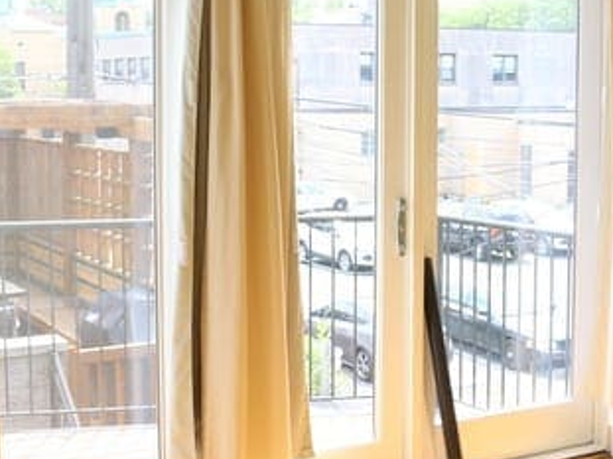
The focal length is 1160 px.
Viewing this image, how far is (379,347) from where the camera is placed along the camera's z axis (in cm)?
408

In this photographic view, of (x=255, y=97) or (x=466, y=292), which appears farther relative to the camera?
(x=466, y=292)

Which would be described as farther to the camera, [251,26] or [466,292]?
[466,292]

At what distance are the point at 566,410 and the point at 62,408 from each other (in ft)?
6.47

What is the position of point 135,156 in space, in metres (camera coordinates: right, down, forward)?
(-0.53, -0.23, 3.65)

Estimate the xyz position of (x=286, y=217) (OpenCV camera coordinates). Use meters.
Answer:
(-0.06, -0.04, 3.63)

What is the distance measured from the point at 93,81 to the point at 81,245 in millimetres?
504

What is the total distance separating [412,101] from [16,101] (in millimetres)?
1333

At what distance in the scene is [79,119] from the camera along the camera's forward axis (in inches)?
140

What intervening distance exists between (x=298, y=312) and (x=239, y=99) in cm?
70

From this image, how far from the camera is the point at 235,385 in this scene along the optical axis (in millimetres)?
3541

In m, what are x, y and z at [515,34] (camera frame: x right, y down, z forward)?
(0.77, -0.72, 4.20)

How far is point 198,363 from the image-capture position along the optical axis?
360cm

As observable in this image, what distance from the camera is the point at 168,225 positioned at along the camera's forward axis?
11.9 ft

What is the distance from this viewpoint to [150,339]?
3741 mm

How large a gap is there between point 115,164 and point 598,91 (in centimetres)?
188

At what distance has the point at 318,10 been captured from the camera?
383 cm

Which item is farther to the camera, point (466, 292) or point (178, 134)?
point (466, 292)

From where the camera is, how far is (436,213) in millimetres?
4128

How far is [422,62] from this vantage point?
4.00 meters

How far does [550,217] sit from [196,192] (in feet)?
5.01
